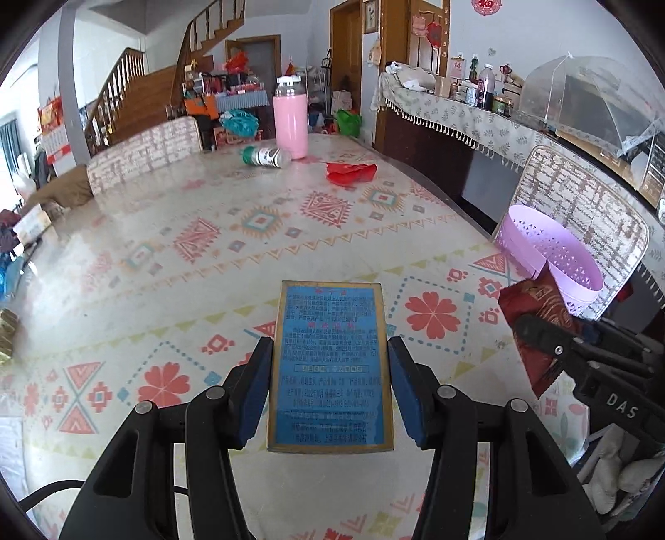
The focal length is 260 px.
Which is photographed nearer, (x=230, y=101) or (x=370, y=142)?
(x=230, y=101)

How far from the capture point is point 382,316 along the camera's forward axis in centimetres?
12.2

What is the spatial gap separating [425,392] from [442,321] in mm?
155

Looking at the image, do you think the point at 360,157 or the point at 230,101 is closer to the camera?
the point at 360,157

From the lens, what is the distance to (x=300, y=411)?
0.307 ft

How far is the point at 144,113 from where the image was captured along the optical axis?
2.350 m

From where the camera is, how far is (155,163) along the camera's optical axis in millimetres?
594

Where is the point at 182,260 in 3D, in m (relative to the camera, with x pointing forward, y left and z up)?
(0.277, 0.184, 0.020)

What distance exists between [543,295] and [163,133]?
916 mm

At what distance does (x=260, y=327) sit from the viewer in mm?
213

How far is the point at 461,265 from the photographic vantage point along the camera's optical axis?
267 mm

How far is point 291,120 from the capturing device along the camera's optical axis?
1.442 feet

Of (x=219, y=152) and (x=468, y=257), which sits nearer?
(x=468, y=257)

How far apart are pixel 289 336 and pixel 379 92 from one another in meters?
1.859

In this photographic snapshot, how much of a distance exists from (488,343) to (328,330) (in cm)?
16.7

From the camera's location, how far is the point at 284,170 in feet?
1.507

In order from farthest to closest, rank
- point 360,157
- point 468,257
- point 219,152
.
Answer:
1. point 219,152
2. point 360,157
3. point 468,257

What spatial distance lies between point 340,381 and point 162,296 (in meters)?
0.233

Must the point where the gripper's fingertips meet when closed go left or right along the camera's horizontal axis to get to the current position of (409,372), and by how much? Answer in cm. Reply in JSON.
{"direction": "right", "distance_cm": 2.9}

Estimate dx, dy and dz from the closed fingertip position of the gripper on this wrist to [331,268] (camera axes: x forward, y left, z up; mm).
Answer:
(134, -1, 43)

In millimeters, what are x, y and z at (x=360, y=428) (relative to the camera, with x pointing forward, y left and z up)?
(90, -12, -61)

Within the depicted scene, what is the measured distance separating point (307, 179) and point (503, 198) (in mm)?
1553

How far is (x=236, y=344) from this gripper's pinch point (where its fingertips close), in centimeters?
10.8

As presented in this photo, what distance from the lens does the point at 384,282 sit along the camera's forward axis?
0.250 meters

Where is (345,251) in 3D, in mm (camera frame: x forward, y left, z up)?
(284, -15, 28)

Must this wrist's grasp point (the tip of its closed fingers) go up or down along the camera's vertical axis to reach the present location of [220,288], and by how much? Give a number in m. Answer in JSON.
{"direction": "up", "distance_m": 0.023}

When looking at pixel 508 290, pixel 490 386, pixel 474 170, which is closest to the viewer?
pixel 508 290
